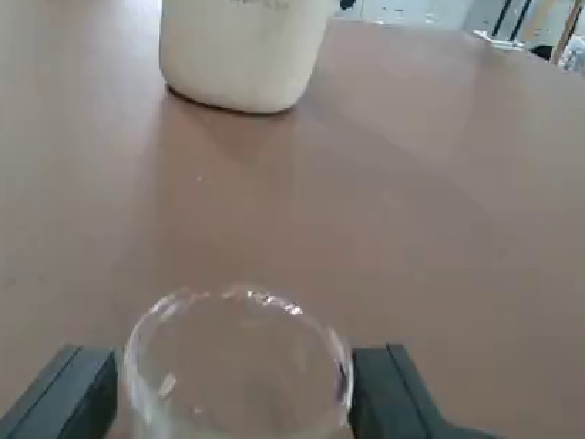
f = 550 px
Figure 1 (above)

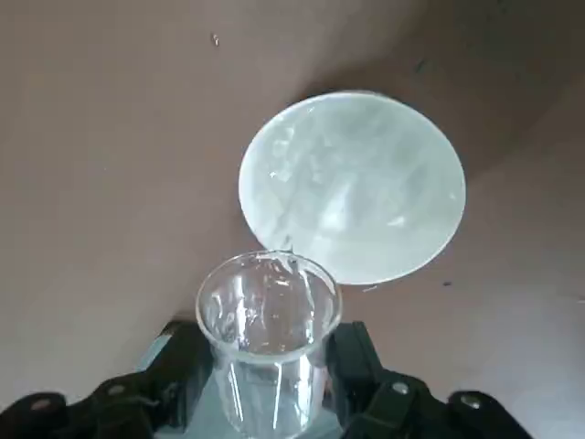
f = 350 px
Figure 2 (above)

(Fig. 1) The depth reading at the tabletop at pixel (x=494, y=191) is 42 cm.
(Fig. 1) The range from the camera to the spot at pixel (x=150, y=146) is 36 cm.
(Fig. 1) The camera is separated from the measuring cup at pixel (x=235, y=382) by 22 cm.
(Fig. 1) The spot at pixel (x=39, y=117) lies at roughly 36 cm from the camera.
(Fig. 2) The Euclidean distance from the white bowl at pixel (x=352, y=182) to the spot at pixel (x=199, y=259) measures 16 cm.
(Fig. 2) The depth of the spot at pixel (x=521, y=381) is 32 cm.
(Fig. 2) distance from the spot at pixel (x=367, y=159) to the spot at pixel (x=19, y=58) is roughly 23 cm
